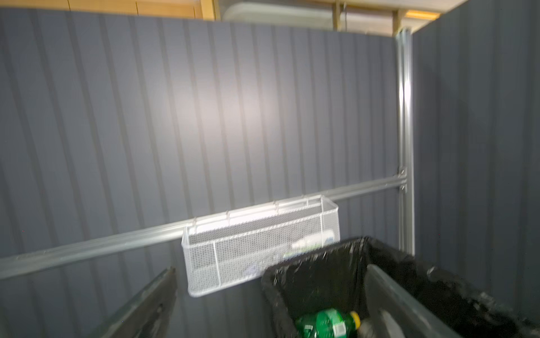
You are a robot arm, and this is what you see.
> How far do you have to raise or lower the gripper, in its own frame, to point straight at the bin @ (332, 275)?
down 336 millimetres
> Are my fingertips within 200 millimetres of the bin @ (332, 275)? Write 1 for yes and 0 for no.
0
